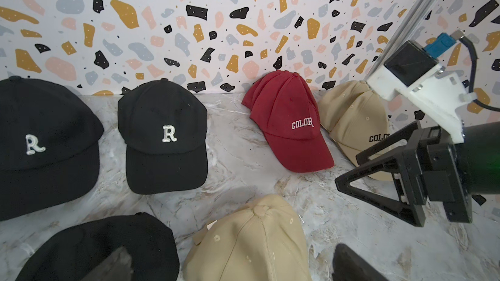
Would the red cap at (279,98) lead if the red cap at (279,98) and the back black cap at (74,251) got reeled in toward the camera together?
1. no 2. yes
1

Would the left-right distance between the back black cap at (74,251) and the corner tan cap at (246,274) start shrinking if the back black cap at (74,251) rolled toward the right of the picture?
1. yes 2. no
1

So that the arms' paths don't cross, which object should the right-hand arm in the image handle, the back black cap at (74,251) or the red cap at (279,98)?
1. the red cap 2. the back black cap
1

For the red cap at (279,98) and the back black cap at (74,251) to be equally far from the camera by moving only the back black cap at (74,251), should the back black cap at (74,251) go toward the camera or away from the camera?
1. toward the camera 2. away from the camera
2

